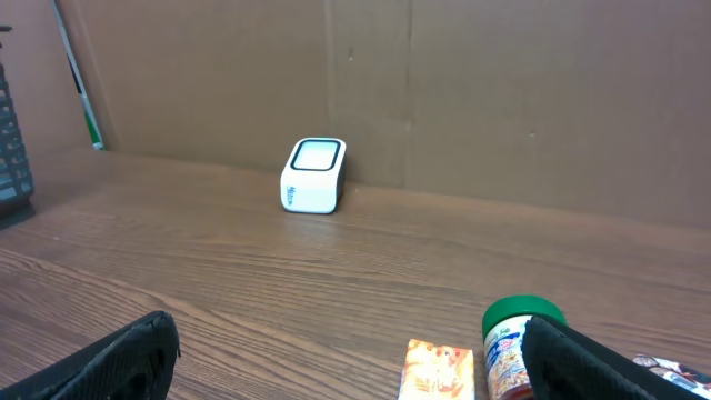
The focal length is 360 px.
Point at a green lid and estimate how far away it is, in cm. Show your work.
Position in the image: (522, 305)
Opposite edges: (482, 320), (555, 306)
Span in the image = sqrt((555 - 482)^2 + (320 - 306)^2) = 74 px
True span: about 5.5 cm
Distance = focal length * true span / span in the image = 360 * 5.5 / 74 = 26.8 cm
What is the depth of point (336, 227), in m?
0.526
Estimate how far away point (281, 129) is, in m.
0.708
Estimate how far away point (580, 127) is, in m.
0.507
